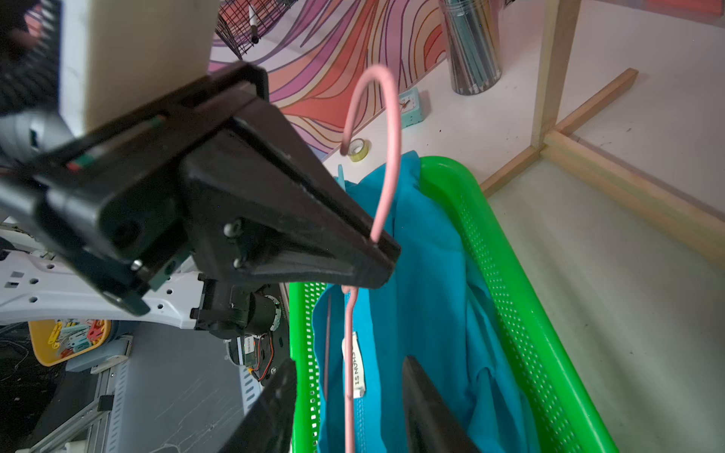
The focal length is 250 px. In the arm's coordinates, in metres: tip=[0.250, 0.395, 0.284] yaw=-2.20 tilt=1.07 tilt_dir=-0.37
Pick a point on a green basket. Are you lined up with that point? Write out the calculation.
Green basket: pixel (570, 425)
Going straight down, the gripper lands at: (443, 385)
Error right in the image ≈ 0.091 m
Error up in the image ≈ -0.025 m
Image right, in the arm's axes = (cos(yaw), sin(yaw)) = (cos(-2.20), sin(-2.20)) = (-0.589, -0.808)
Image up, in the arm's axes = (-sin(yaw), cos(yaw)) = (0.808, -0.589)
Move = error right * image right + error up * image up = 0.091 * (-0.589, -0.808) + (-0.025) * (0.808, -0.589) = (-0.074, -0.059) m
New position = tip + move = (0.250, 0.395) + (-0.074, -0.059) = (0.176, 0.336) m
Distance to move = sqrt((-0.074)^2 + (-0.059)^2) = 0.095 m
Lined up (within 0.02 m)? 0.095 >= 0.02, so no
